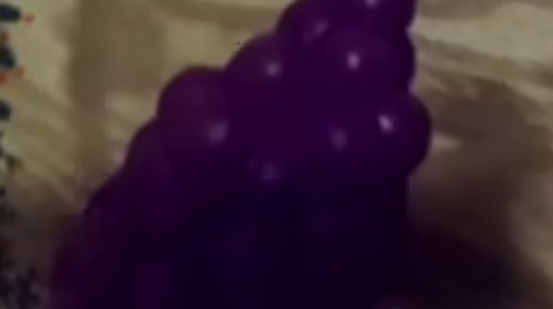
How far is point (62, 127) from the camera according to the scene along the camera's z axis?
0.709 ft

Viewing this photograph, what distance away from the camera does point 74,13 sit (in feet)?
0.702

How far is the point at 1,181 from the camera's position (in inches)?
8.59

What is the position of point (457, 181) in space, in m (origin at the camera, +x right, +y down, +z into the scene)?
(0.049, 0.007, 0.212)

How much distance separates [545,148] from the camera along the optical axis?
0.692 ft

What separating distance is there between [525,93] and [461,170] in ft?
0.091

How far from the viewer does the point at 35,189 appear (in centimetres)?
21.8

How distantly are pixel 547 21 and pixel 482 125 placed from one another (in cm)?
3.4

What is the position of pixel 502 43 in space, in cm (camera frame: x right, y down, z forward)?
(6.2, -3.0, 20.8)

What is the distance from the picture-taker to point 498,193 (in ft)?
0.694

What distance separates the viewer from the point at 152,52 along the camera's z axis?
214mm

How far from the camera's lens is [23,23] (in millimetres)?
214

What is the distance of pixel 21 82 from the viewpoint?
0.216 metres

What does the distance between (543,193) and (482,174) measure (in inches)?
0.77

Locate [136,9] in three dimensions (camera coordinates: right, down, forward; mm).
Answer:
(-38, -40, 214)

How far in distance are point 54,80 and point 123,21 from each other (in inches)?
1.02
